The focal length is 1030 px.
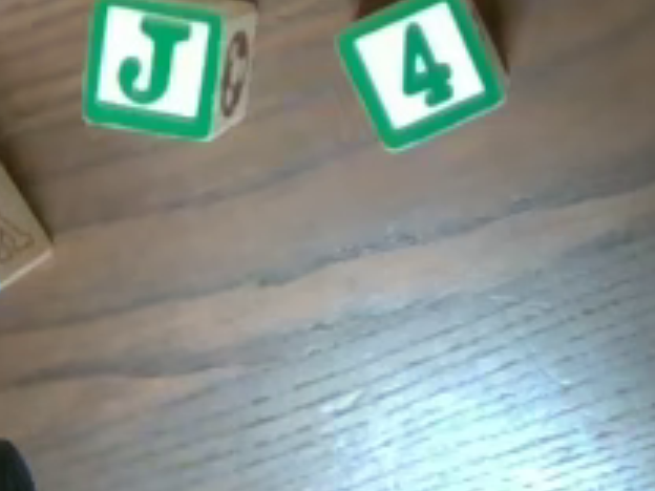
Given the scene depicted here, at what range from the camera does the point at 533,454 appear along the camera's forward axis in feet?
0.926

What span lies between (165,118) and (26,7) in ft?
0.191

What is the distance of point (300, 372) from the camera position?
0.942 ft

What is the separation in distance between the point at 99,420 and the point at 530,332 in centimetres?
12.0

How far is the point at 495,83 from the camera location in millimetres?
224

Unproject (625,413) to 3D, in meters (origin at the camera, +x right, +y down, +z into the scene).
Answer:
(0.081, 0.046, 0.274)

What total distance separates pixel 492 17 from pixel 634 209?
0.203ft

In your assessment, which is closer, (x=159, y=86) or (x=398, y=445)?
(x=159, y=86)

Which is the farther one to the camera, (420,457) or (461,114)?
(420,457)

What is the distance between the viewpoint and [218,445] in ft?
0.977

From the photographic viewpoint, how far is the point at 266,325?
28.5 centimetres

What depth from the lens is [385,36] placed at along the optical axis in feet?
0.741

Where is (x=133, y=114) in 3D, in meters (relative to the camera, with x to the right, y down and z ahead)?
(-0.043, -0.030, 0.242)

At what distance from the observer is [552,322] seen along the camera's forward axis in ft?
0.886

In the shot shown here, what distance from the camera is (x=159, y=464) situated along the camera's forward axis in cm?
30.3

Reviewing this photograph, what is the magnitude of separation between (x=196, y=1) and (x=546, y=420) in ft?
0.467

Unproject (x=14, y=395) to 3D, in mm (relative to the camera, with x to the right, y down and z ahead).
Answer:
(-82, 39, 304)

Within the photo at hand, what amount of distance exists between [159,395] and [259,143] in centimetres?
7.6

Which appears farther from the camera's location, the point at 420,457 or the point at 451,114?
the point at 420,457

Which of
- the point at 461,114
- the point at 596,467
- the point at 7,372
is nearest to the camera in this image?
the point at 461,114

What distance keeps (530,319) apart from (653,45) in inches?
3.12

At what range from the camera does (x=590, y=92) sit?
250 mm

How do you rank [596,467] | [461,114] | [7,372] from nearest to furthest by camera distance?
[461,114] → [596,467] → [7,372]
